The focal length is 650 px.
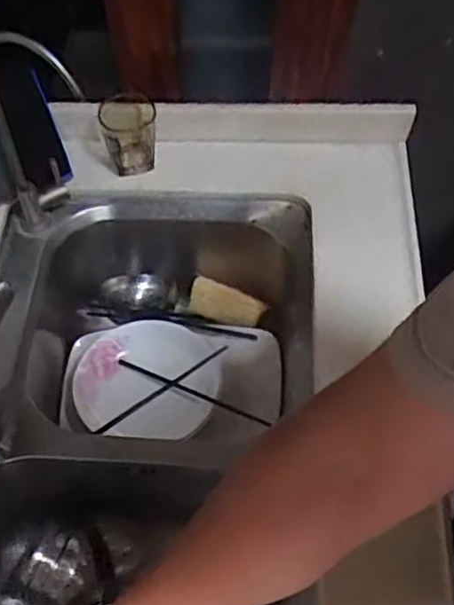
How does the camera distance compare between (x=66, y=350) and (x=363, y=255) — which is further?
(x=66, y=350)

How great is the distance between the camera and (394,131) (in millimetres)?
879

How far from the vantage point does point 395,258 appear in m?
0.803

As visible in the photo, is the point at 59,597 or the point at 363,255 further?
the point at 363,255

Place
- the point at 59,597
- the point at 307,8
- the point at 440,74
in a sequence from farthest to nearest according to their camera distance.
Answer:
the point at 440,74 > the point at 307,8 > the point at 59,597

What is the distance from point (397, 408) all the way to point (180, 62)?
63.8 cm

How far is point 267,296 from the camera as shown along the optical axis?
3.135 feet

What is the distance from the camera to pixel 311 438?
1.273ft

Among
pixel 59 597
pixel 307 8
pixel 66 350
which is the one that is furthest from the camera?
pixel 66 350

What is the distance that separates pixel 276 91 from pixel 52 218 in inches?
12.71

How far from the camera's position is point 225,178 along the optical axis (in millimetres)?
886

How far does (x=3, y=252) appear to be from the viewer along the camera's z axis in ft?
2.721

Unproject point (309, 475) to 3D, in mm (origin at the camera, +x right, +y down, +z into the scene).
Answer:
(49, 105, 386)

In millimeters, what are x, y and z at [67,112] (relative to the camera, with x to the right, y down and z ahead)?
(-219, -256, 902)

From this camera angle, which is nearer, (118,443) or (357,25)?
(118,443)

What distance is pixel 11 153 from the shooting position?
77.4cm

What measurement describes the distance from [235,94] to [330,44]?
0.454 ft

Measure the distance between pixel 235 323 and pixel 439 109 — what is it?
36.8 cm

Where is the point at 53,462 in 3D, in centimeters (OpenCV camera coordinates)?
(-19.5, 18.0, 69.5)

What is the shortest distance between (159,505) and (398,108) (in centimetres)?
57.6

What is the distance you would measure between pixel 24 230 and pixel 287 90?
0.373 metres

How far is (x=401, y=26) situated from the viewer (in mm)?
807

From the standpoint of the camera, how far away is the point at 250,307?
0.956 meters
